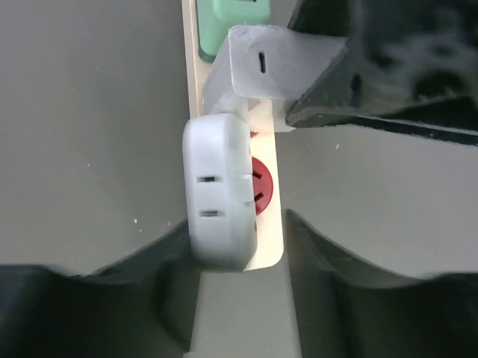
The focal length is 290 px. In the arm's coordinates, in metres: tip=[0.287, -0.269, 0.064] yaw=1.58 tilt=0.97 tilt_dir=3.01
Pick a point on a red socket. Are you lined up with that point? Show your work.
Red socket: pixel (261, 187)
Going straight down, the gripper lands at: (244, 216)
Gap right in the image ≈ 0.010 m
Gap up in the image ≈ 0.016 m
Image right, in the arm's axes = (cos(yaw), sin(yaw)) = (cos(1.58), sin(1.58)) = (-0.009, 1.000)
Image up, in the arm's axes = (-sin(yaw), cos(yaw)) = (-1.000, -0.009)
Move = gap right · image right + gap up · image up = 0.010 · (-0.009, 1.000) + 0.016 · (-1.000, -0.009) = (-0.016, 0.010) m
Target = tip + move = (0.287, -0.269) + (-0.016, 0.010) = (0.271, -0.259) m
Distance to move = √((-0.016)² + 0.010²) = 0.019 m
Lined up (within 0.02 m)? 0.019 < 0.02, so yes
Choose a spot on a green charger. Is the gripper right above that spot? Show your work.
Green charger: pixel (232, 11)
Going straight down, the gripper lands at: (244, 216)
Gap right in the image ≈ -0.011 m
Gap up in the image ≈ 0.085 m
Image right, in the arm's axes = (cos(yaw), sin(yaw)) = (cos(1.58), sin(1.58)) = (-0.009, 1.000)
Image up, in the arm's axes = (-sin(yaw), cos(yaw)) = (-1.000, -0.009)
Move = gap right · image right + gap up · image up = -0.011 · (-0.009, 1.000) + 0.085 · (-1.000, -0.009) = (-0.085, -0.012) m
Target = tip + move = (0.287, -0.269) + (-0.085, -0.012) = (0.202, -0.281) m
Distance to move = √((-0.085)² + (-0.012)²) = 0.086 m
Lined up (within 0.02 m)? 0.086 ≥ 0.02, so no
